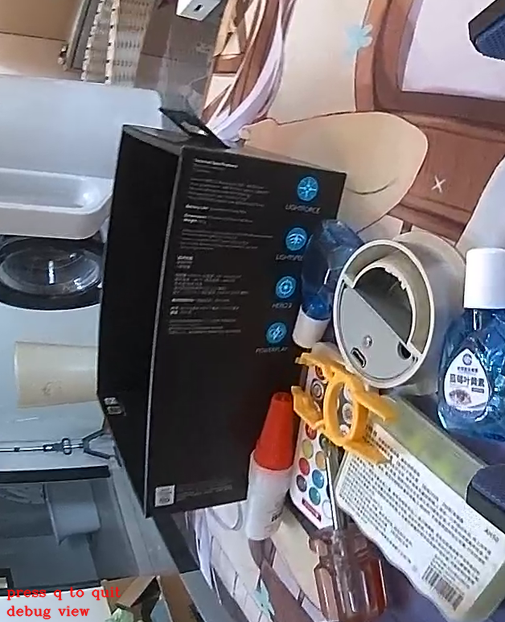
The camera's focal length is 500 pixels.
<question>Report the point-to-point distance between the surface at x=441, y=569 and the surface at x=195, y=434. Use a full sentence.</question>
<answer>The 3D distance between the surface at x=441, y=569 and the surface at x=195, y=434 comes to 123 mm.</answer>
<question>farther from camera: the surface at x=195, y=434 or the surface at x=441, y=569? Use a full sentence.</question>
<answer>Of the two, the surface at x=195, y=434 and the surface at x=441, y=569, the farther is the surface at x=195, y=434.</answer>
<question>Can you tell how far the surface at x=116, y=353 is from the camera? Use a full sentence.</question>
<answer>The surface at x=116, y=353 has a depth from the camera of 314 mm.</answer>
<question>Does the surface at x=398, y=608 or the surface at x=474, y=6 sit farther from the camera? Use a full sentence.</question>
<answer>Comparing the surface at x=398, y=608 with the surface at x=474, y=6, the object at greater depth is the surface at x=398, y=608.</answer>
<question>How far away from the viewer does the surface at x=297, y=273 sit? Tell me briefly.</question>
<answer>The depth of the surface at x=297, y=273 is 210 mm.</answer>
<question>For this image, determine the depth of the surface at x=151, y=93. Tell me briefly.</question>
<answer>The surface at x=151, y=93 sits 468 mm from the camera.</answer>
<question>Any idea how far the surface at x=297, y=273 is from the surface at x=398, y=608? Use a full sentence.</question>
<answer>The distance from the surface at x=297, y=273 to the surface at x=398, y=608 is 153 mm.</answer>
